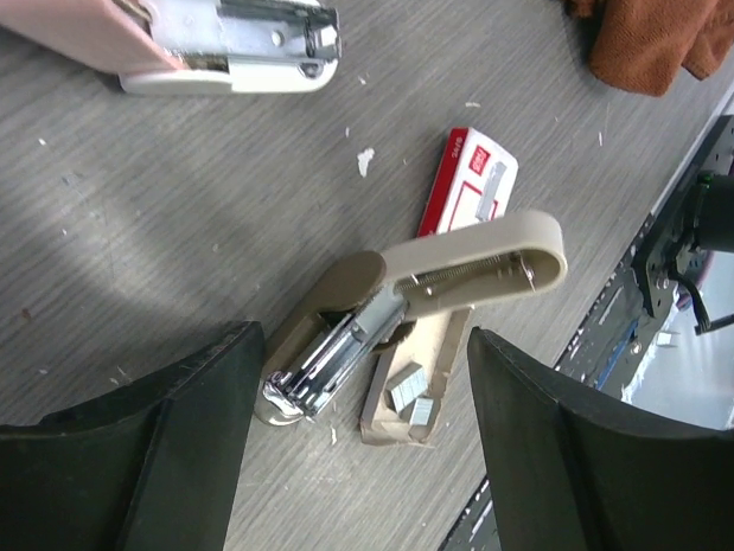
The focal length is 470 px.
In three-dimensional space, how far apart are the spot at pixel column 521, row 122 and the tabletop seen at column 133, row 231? 7.2 inches
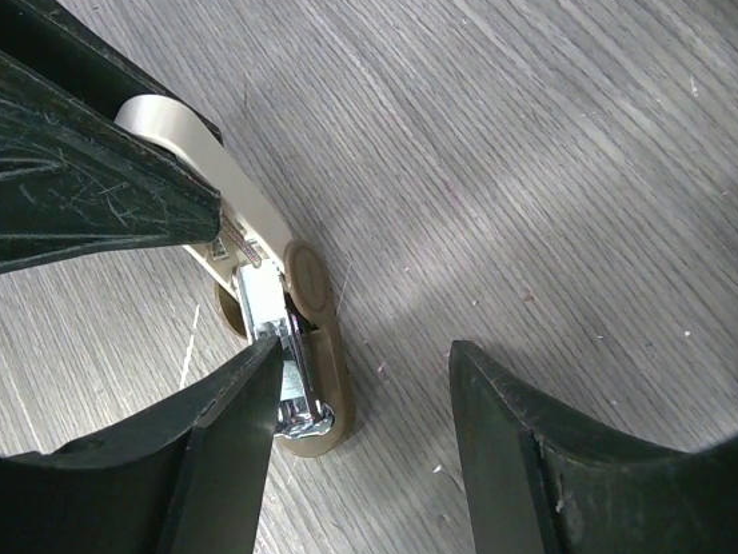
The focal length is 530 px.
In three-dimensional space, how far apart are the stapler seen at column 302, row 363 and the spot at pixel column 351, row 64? 4.0 inches
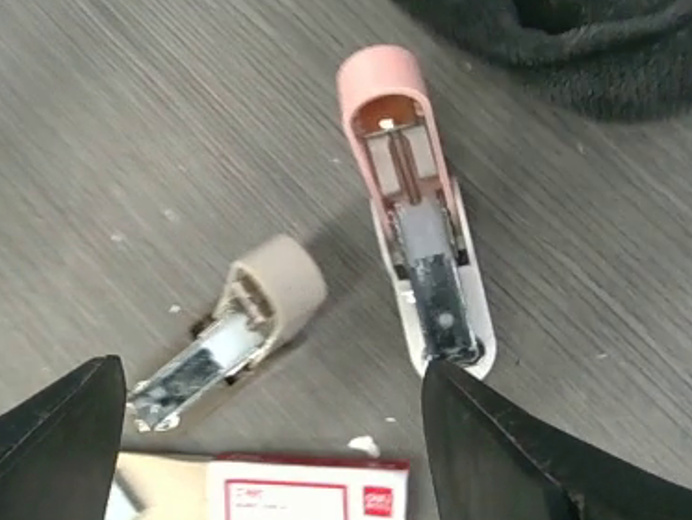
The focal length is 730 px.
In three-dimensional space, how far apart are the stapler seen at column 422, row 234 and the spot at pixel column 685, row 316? 3.4 inches
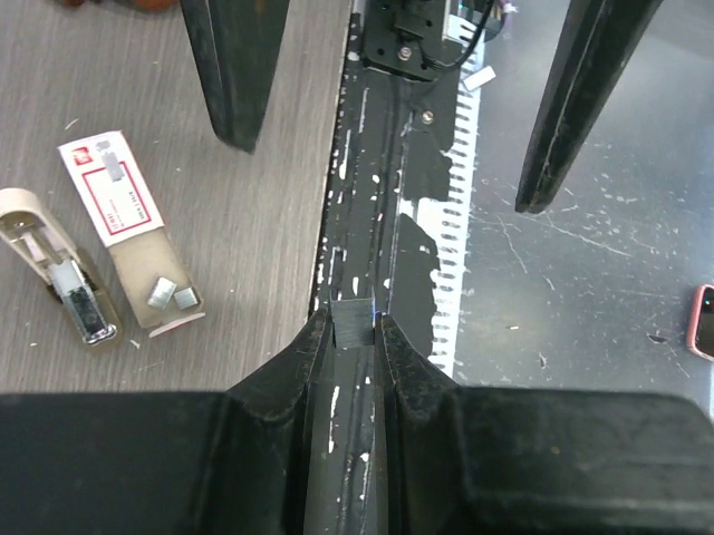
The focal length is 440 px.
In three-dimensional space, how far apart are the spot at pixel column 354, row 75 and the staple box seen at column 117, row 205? 8.1 inches
